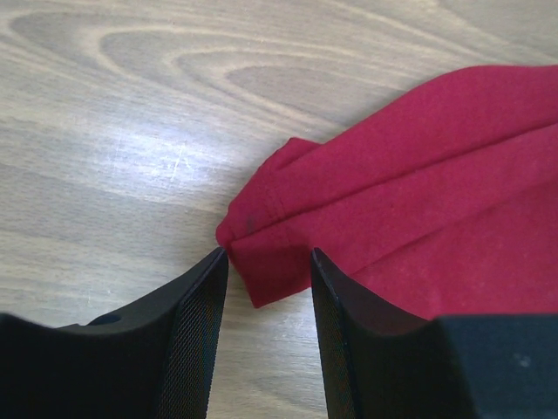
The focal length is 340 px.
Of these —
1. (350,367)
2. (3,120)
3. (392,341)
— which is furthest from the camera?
(3,120)

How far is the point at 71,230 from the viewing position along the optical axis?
15.3 centimetres

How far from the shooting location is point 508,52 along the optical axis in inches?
7.12

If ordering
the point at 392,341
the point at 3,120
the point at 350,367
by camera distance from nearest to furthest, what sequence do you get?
the point at 392,341 → the point at 350,367 → the point at 3,120

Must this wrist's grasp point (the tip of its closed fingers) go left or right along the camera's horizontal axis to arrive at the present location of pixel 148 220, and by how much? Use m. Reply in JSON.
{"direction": "left", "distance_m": 0.055}

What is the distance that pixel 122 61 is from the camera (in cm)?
15.2

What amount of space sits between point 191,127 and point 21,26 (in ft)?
0.27

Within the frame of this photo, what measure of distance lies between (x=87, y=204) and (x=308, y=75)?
11.9cm

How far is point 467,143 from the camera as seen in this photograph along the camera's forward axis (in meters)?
0.17

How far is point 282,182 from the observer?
0.15 metres

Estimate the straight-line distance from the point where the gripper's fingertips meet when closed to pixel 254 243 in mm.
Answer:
9

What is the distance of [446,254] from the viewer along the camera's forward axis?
0.569 feet

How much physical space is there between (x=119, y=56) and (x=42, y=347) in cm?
14.6

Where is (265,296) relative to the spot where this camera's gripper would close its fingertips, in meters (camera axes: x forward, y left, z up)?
(0.011, 0.001, -0.020)

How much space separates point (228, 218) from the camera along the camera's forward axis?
0.15 m

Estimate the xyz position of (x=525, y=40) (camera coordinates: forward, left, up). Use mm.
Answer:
(182, -132, 93)

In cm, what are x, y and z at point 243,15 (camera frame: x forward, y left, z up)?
(15.8, 1.8, 9.3)

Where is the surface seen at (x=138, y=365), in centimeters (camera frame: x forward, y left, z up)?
(6.2, 2.6, -2.8)

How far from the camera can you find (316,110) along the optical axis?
0.17 m

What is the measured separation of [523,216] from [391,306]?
143mm

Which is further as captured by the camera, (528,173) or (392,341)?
(528,173)

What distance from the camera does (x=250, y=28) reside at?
159 millimetres

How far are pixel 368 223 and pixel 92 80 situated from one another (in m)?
0.14

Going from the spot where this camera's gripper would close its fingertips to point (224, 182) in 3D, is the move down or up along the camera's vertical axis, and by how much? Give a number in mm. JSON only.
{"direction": "up", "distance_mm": 33}

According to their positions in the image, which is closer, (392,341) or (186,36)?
(392,341)

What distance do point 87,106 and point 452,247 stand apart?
0.19 m
